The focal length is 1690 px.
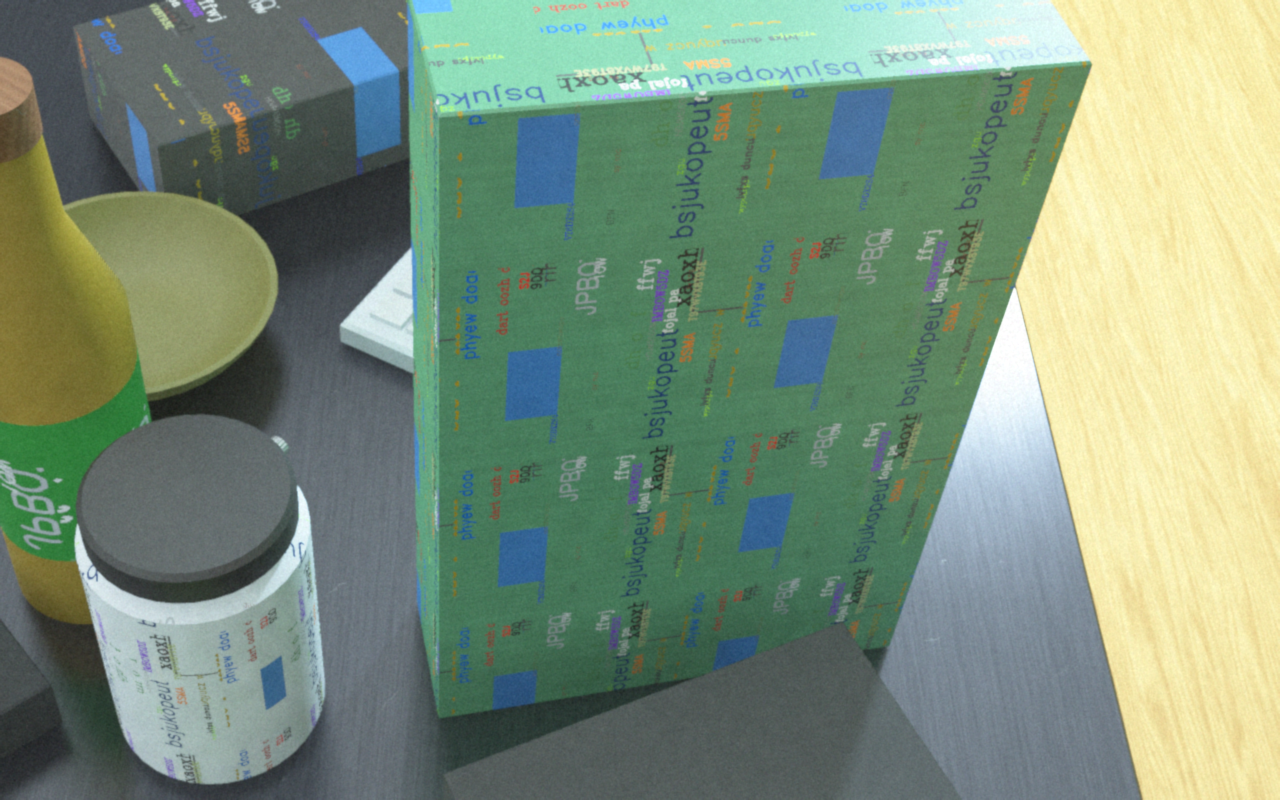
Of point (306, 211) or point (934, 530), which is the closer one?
point (934, 530)

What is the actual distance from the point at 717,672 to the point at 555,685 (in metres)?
0.111

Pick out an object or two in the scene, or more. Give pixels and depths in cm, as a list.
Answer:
- jar (203, 596): 52.2 cm

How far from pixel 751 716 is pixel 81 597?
0.266 m

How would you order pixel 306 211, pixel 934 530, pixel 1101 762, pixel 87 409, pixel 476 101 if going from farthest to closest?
pixel 306 211 → pixel 934 530 → pixel 1101 762 → pixel 87 409 → pixel 476 101

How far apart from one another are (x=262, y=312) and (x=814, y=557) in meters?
0.271

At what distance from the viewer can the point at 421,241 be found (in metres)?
0.494

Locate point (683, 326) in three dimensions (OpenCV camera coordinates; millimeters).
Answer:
(13, -22, 501)

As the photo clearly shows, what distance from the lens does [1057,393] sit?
1941 mm

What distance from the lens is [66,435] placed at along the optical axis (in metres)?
0.567

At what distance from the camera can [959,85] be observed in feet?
1.494

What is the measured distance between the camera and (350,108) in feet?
2.619

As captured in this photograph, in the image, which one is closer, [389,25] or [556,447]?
[556,447]

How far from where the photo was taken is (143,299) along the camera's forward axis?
2.481 feet

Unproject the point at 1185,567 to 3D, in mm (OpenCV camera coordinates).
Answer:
(576, 177, 1786)

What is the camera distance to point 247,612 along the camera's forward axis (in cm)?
53.3

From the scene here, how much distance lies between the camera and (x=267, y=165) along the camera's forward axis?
793 mm

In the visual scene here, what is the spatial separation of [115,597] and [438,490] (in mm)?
106
